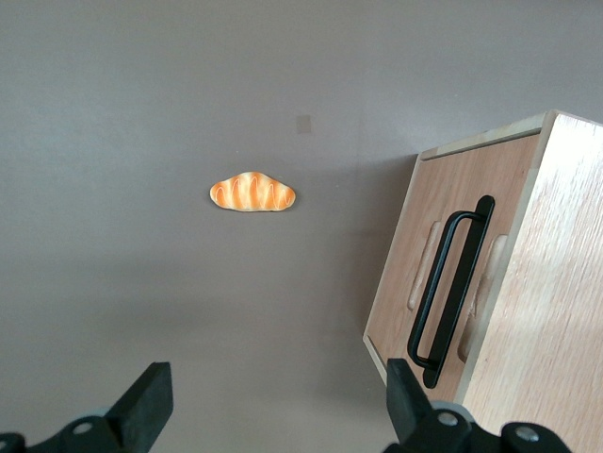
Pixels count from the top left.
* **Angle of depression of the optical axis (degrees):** 85
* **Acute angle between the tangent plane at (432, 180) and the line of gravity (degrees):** 0
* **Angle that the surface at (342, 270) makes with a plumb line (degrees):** 90
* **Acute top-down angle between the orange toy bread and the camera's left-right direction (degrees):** 0
